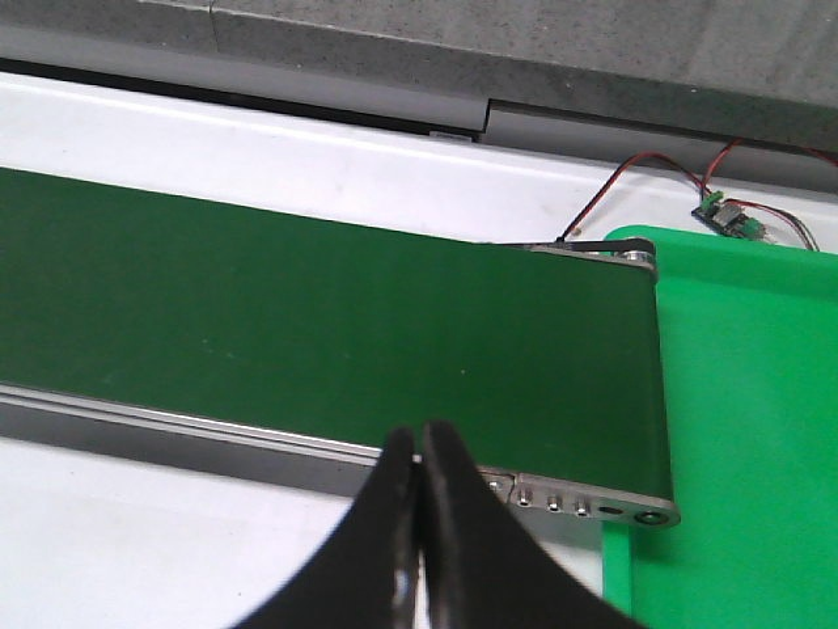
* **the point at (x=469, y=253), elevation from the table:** 66 millimeters
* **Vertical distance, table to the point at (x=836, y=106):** 92 millimeters
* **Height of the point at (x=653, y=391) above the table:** 67 millimeters
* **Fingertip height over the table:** 252 millimeters
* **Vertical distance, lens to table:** 363 millimeters
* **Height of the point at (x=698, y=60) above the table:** 92 millimeters
